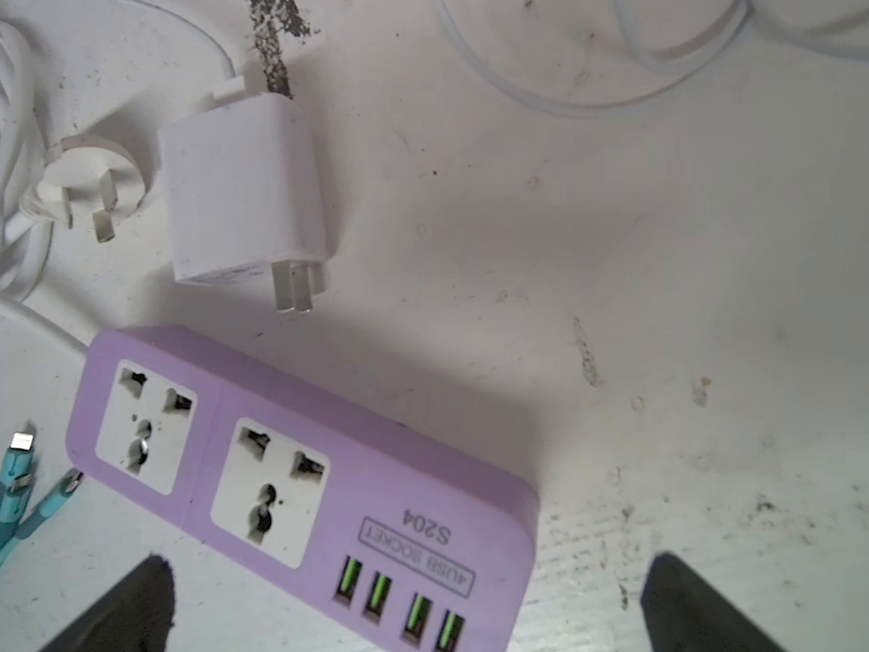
With respect to the white charger plug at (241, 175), the lilac power strip is positioned to the right in the frame.
the on-screen vertical direction for getting the lilac power strip to the white charger plug is up
